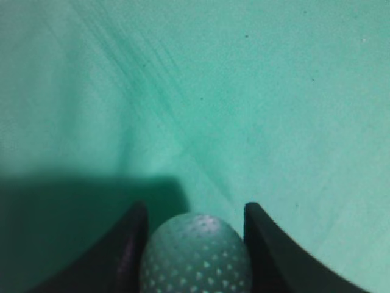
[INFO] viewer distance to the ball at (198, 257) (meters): 0.089
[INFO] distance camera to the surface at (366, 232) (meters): 0.164
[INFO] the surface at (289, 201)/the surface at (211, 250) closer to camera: surface at (211, 250)
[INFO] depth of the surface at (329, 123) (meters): 0.170
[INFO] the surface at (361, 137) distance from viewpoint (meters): 0.171
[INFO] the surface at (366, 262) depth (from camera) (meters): 0.161
